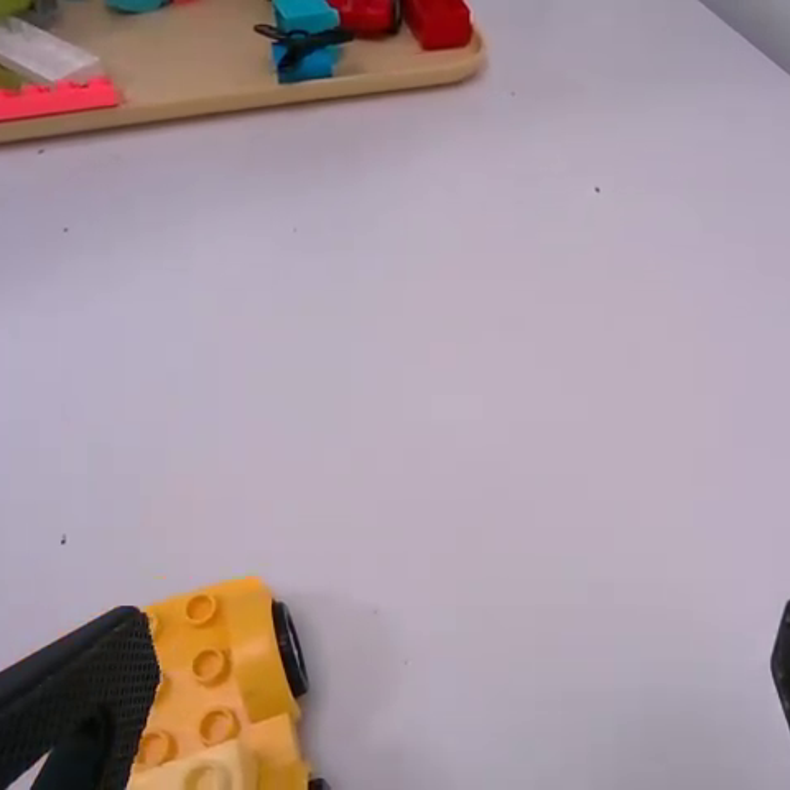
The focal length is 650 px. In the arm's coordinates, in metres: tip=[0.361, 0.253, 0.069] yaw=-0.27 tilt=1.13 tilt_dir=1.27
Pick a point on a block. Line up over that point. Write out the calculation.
Block: at (66, 97)
Spot straight below the gripper: (448, 767)
Gap right in the picture: about -0.205 m
Gap up in the picture: about 0.309 m
Picture right, in the arm's axes = (cos(yaw), sin(yaw)) = (cos(-0.27), sin(-0.27)) = (0.964, -0.267)
Picture up, in the arm's axes = (-sin(yaw), cos(yaw)) = (0.267, 0.964)
Move = gap right * picture right + gap up * picture up = -0.205 * (0.964, -0.267) + 0.309 * (0.267, 0.964) = (-0.115, 0.353) m
Target = tip + move = (0.361, 0.253) + (-0.115, 0.353) = (0.246, 0.606) m
Length of the move = sqrt((-0.115)^2 + 0.353^2) = 0.371 m
Lined up before moving (within 0.02 m)? 0.371 >= 0.02, so no
